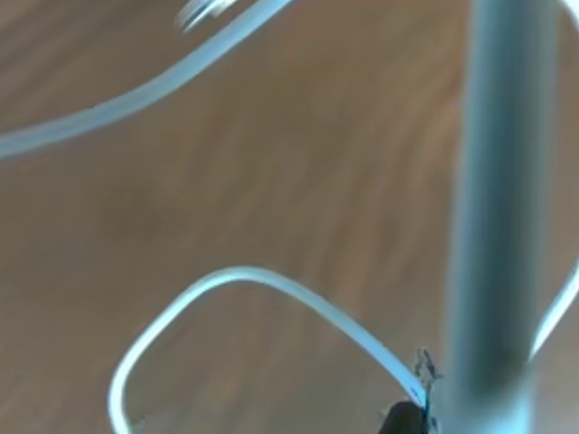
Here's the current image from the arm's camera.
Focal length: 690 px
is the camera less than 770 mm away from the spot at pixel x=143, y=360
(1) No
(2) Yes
2
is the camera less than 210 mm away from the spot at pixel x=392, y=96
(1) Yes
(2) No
2
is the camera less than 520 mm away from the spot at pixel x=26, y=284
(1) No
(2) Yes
2
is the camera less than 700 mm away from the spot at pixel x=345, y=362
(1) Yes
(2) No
1
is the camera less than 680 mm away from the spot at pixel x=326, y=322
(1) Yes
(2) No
1
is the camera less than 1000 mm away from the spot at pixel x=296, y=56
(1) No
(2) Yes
2
